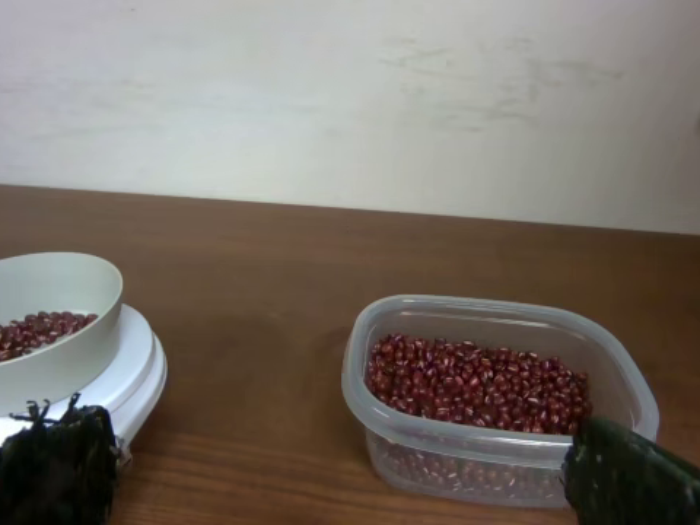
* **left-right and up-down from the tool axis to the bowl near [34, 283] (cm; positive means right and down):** (-21.9, 7.7)
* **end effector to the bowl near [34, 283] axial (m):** 0.216
